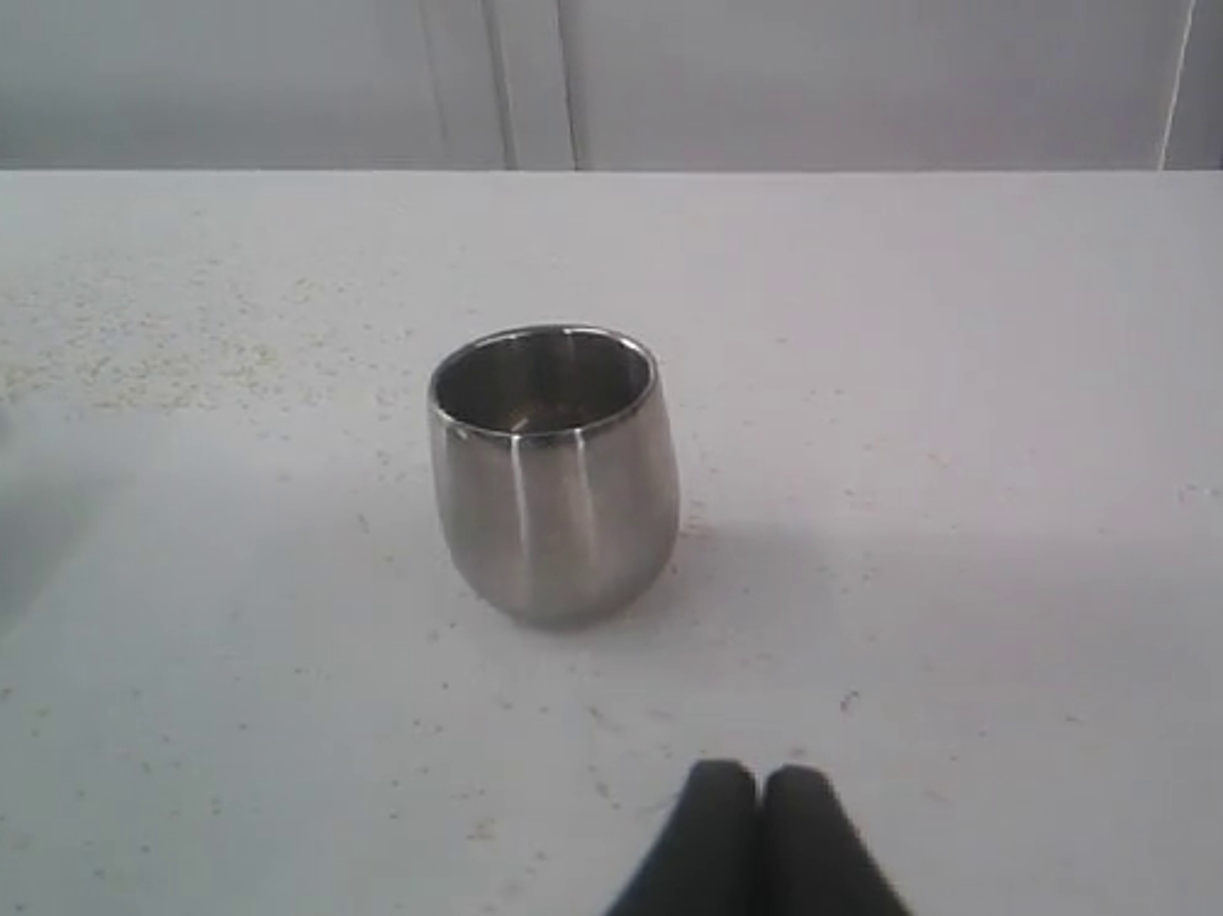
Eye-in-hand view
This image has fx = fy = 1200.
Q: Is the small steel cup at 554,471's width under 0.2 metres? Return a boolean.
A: true
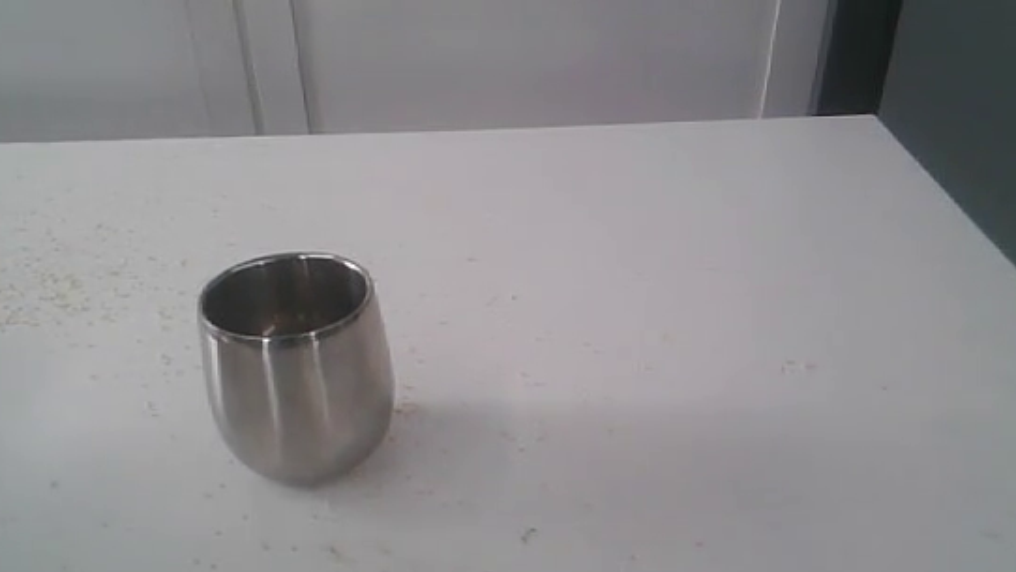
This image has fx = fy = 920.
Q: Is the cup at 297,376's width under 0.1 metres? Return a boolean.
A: true
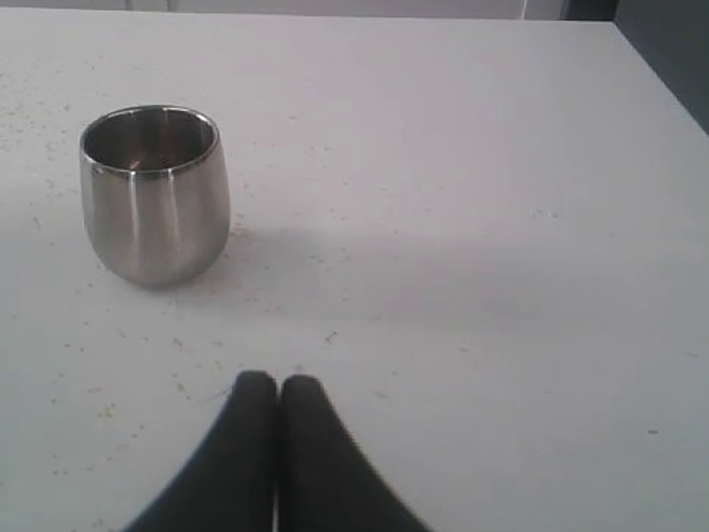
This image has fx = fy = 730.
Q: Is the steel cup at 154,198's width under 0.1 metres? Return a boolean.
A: true
